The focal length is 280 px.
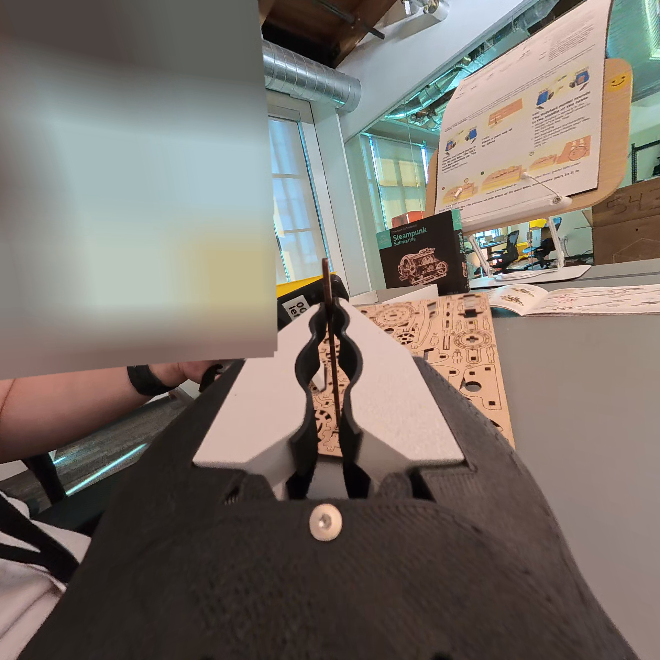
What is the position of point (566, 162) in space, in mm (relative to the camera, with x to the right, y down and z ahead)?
(402, -285, 471)

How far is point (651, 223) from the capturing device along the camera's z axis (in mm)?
1929

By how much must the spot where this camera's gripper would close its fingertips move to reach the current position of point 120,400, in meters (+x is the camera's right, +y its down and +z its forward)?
(-0.223, 0.089, 0.144)

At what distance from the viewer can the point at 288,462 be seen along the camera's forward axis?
71 millimetres

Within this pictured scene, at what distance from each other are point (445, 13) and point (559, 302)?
3.378 meters

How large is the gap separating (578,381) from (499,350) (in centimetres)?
7.9

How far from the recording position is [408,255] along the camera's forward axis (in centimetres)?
63.3

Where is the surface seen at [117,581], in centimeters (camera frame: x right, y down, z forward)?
(-3.3, 4.0, 4.3)

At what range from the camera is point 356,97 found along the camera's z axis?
3.171m

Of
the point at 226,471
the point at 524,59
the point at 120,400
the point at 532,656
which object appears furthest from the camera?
the point at 524,59

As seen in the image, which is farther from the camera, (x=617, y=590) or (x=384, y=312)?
(x=384, y=312)

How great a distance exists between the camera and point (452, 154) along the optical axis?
2.081 feet

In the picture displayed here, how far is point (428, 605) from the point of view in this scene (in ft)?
0.135

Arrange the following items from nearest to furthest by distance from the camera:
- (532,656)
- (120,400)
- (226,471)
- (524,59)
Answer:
(532,656)
(226,471)
(120,400)
(524,59)

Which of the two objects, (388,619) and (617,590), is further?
(617,590)

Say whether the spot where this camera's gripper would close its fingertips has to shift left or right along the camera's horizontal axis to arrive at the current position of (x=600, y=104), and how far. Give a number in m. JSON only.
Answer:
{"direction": "right", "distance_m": 0.433}

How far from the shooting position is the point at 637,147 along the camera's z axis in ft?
13.028

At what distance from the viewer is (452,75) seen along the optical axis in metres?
3.106

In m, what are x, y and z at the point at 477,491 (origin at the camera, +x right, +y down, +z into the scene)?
(0.031, 0.034, 0.059)

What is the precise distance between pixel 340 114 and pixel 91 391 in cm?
420.5

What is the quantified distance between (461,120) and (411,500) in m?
0.812

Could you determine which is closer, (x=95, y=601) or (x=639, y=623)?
(x=95, y=601)

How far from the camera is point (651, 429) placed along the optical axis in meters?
0.135

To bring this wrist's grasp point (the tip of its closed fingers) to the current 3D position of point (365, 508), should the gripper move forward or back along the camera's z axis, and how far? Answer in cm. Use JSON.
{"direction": "back", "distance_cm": 10.1}

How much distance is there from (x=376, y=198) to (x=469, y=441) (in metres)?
4.996

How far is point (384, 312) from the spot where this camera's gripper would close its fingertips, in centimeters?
17.6

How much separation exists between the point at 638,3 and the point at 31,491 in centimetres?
637.9
